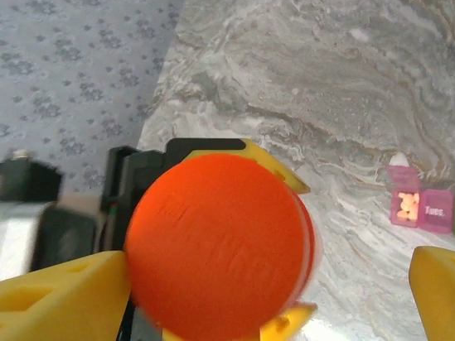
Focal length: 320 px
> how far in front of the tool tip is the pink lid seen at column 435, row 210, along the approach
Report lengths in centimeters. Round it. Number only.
18
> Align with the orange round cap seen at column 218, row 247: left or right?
left
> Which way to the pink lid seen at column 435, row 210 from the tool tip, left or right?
right
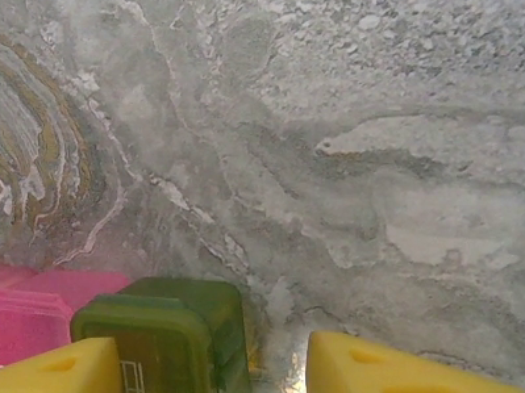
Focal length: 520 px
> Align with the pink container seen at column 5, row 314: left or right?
left
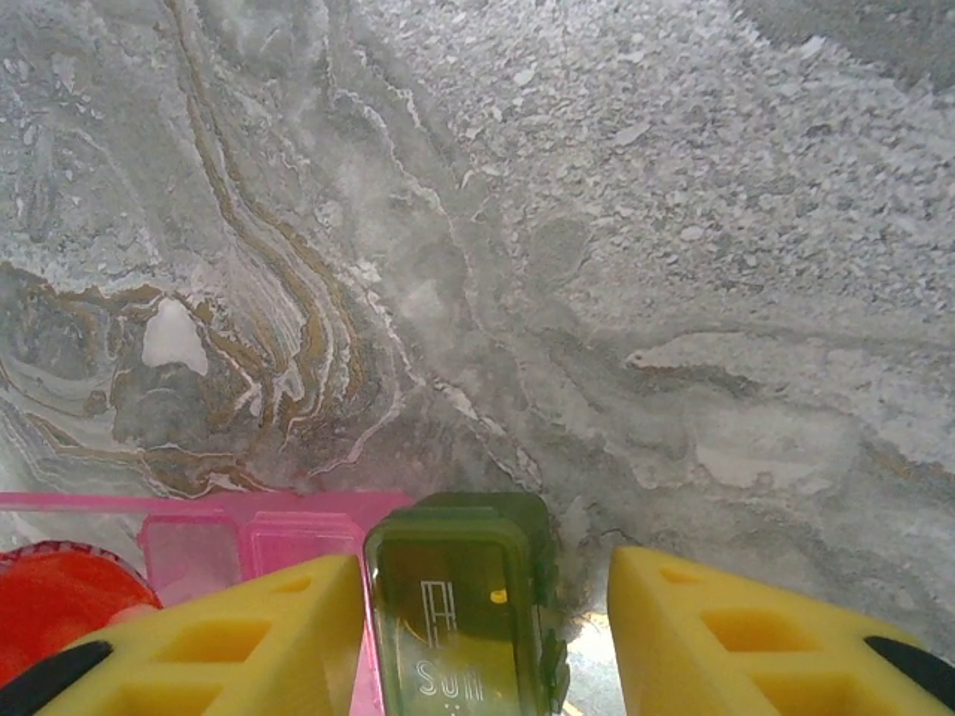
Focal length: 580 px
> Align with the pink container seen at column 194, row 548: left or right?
left
